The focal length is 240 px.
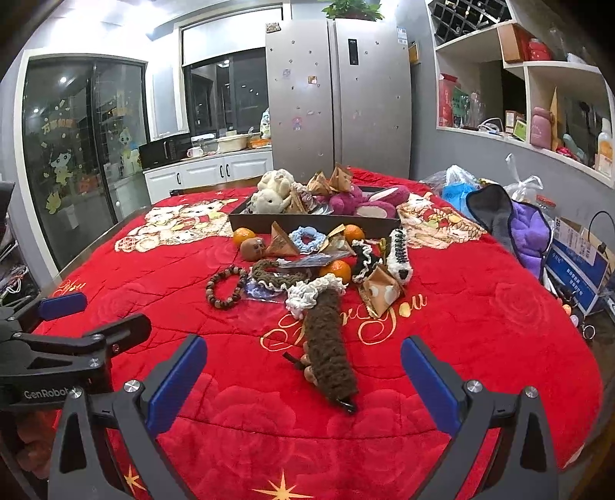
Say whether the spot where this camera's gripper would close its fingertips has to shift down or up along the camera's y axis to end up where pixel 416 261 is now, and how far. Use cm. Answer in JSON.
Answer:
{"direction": "up", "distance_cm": 4.2}

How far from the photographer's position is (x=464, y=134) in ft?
2.499

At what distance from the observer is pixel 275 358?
8.08 inches

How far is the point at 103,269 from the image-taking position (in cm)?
35.3

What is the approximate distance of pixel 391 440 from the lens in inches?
5.13

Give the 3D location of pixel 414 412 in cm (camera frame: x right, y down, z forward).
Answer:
(8.9, 11.8, 14.6)

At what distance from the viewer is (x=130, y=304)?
0.879ft

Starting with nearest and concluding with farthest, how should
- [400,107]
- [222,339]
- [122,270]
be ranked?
[222,339] < [122,270] < [400,107]

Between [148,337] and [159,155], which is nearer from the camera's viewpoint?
[148,337]

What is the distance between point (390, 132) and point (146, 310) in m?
1.515

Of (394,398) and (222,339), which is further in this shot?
(222,339)

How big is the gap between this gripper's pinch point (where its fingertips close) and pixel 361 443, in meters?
0.102

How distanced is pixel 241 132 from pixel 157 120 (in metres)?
1.005

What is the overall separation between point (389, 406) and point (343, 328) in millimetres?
94

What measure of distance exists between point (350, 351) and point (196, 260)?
0.281 meters

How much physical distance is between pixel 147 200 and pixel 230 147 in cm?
111.0

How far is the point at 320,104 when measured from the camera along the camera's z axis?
1.168 metres

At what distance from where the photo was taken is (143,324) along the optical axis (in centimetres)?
12.2

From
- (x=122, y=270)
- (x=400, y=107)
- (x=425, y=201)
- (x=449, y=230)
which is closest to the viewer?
(x=122, y=270)

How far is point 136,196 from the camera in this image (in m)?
1.906

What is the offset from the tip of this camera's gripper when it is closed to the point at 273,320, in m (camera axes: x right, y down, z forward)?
(-0.032, 0.022, 0.116)

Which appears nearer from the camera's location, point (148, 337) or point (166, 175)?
point (148, 337)

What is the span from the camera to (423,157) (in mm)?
1209

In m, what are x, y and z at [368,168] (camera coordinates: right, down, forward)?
(0.421, -0.617, 1.371)

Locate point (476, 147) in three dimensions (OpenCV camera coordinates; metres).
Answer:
(0.734, -0.499, 0.700)

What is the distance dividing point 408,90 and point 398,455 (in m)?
1.646

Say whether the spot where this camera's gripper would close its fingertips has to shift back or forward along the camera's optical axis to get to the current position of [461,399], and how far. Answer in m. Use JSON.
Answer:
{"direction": "back", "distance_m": 0.072}
